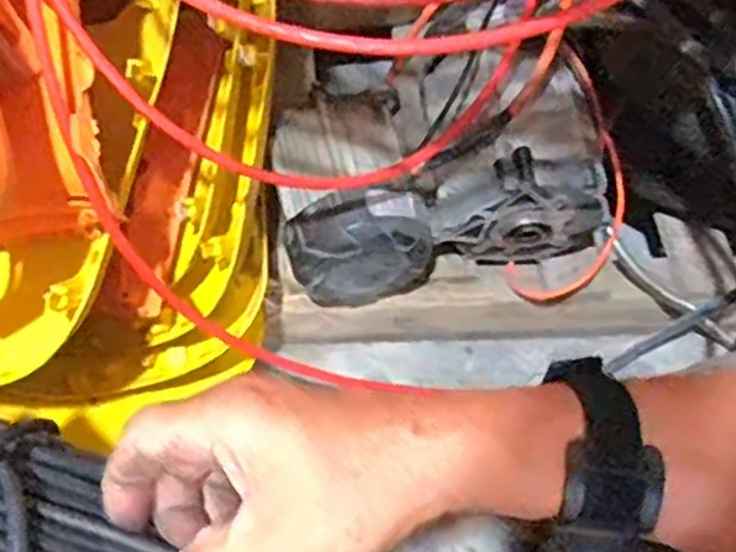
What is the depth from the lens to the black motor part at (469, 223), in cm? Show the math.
Edge pixels: (289, 261), (596, 186)
Actual span across the view ≈ 29.3 cm
Apparent span = √((596 - 289)² + (261 - 186)²) = 316 px
Focal length ≈ 820 px
Depth = focal length × actual span / apparent span = 820 × 29.3 / 316 = 76.0 cm
